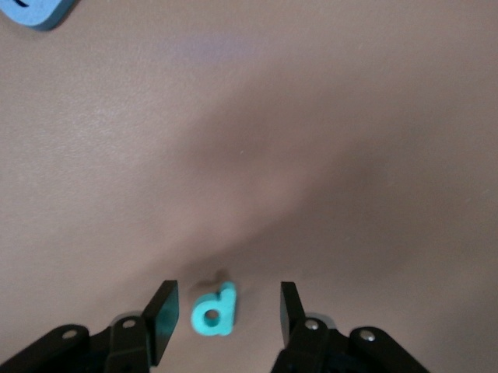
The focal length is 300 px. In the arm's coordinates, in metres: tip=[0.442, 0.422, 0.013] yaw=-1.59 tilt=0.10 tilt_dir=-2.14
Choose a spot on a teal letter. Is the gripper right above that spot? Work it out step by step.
Teal letter: at (219, 324)
Spot straight below the gripper: (230, 282)
Error right in the picture ≈ -0.008 m
Error up in the picture ≈ -0.024 m
Picture right, in the arm's axes = (cos(yaw), sin(yaw)) = (cos(-1.59), sin(-1.59)) = (-0.019, -1.000)
Picture up, in the arm's axes = (-sin(yaw), cos(yaw)) = (1.000, -0.019)
Move = error right × picture right + error up × picture up = -0.008 × (-0.019, -1.000) + (-0.024) × (1.000, -0.019) = (-0.024, 0.008) m
Goal = tip + move = (0.442, 0.422) + (-0.024, 0.008) = (0.418, 0.430) m
Distance to move = √((-0.024)² + 0.008²) = 0.025 m
Lined up (within 0.02 m)? 0.025 ≥ 0.02, so no
